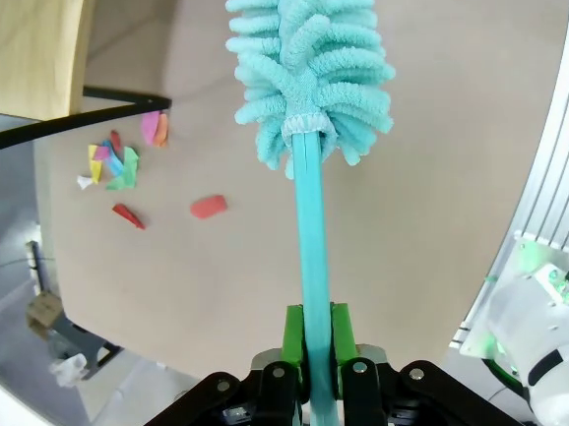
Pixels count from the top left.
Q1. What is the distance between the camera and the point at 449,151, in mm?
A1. 331 millimetres.

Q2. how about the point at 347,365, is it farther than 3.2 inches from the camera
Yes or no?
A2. Yes.

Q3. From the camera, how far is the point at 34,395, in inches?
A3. 97.7 inches.

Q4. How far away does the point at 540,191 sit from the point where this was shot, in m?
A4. 0.443 metres.

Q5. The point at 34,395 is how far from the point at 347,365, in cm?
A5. 377.5 centimetres.

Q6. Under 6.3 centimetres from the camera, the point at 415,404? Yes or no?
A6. No.

